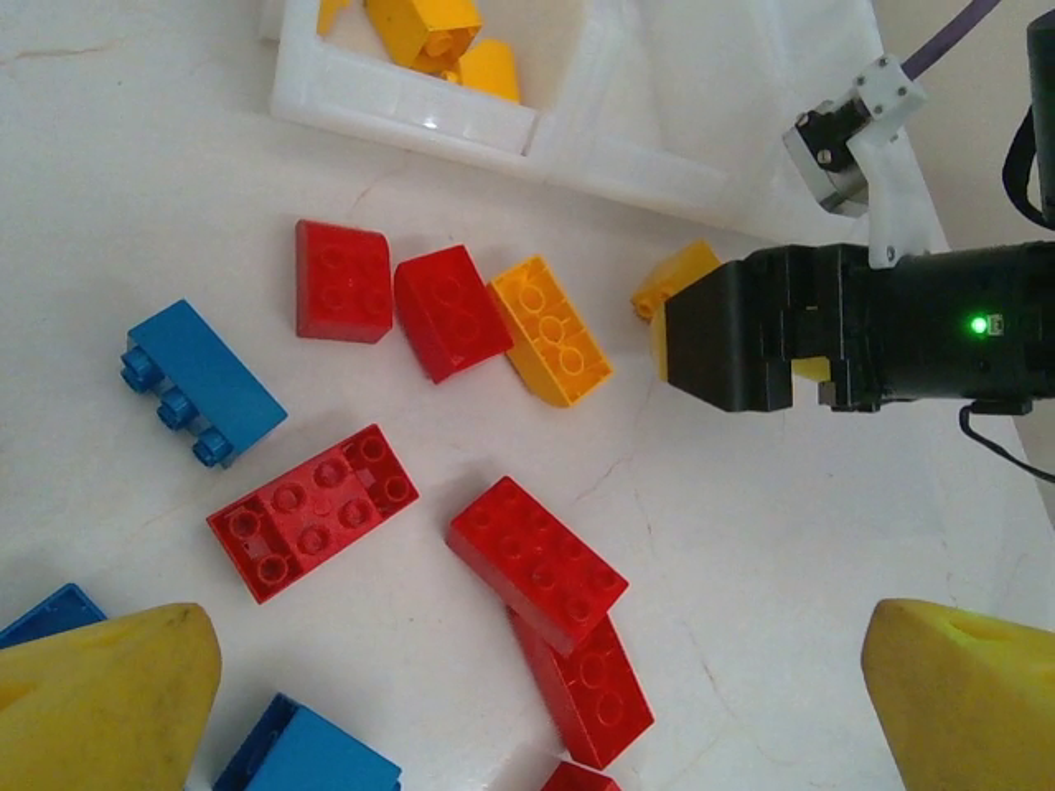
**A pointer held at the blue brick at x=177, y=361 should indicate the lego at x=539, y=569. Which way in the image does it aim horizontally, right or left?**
right

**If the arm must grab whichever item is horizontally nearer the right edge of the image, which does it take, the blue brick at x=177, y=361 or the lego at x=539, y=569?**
the lego

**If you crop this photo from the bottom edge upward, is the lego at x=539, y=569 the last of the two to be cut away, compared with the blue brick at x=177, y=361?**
no

